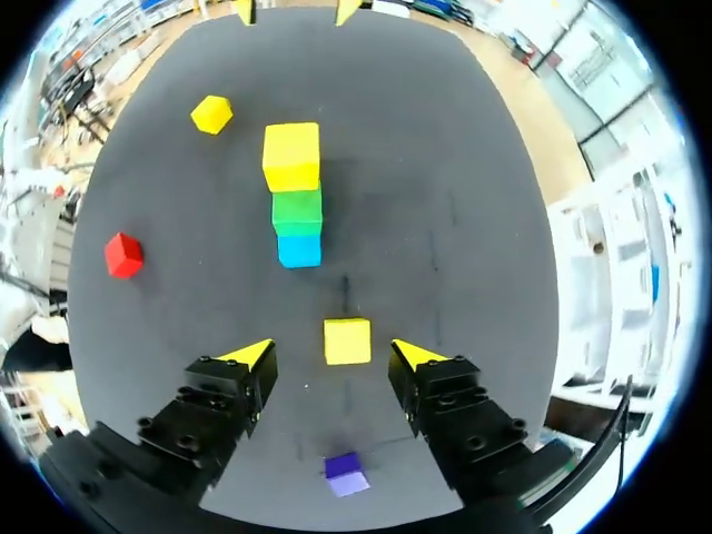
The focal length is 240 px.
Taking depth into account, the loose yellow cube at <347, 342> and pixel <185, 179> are 22.0cm apart.
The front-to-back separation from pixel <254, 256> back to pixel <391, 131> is 3.9cm.
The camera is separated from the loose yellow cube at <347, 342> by 15.2cm.
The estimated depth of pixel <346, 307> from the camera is 18.8cm.
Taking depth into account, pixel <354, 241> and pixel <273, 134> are 11.2cm apart.
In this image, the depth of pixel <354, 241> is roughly 19.9cm.
